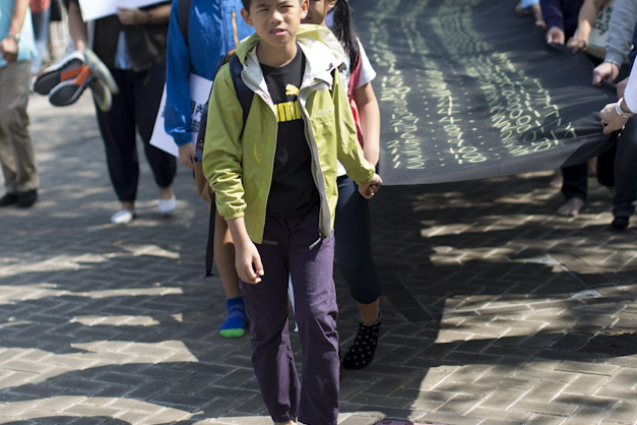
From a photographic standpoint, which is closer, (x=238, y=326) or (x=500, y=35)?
(x=238, y=326)

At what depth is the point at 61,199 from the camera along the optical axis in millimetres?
9067

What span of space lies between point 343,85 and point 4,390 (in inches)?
87.9

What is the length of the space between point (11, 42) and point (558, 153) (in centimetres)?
468

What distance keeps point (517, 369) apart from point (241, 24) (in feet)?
6.84

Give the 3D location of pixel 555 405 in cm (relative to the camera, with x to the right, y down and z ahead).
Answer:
(98, 79, 471)

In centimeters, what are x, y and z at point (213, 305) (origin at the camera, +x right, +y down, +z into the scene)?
(-58, 52, 645)

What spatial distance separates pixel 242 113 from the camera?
4229 mm

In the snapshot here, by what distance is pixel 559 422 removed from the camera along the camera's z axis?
14.9 feet

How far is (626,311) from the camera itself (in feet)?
18.8

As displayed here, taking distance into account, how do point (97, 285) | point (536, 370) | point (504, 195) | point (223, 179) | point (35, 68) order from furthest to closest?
point (35, 68) → point (504, 195) → point (97, 285) → point (536, 370) → point (223, 179)

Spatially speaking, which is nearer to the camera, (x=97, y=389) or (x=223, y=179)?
(x=223, y=179)

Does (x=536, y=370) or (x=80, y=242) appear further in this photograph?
(x=80, y=242)

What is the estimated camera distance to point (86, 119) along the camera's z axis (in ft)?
40.6

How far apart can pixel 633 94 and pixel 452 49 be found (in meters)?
3.49

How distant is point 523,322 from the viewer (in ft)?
18.8

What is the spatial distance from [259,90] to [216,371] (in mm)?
1779

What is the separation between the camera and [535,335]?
5.54 meters

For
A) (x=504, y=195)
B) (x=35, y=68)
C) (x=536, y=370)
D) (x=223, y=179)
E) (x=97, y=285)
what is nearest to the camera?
(x=223, y=179)

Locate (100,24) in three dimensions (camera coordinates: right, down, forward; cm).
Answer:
(-148, -128, 781)

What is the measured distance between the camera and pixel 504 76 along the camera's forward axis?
6.72 metres

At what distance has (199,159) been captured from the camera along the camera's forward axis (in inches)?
215

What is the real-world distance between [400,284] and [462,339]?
3.12ft
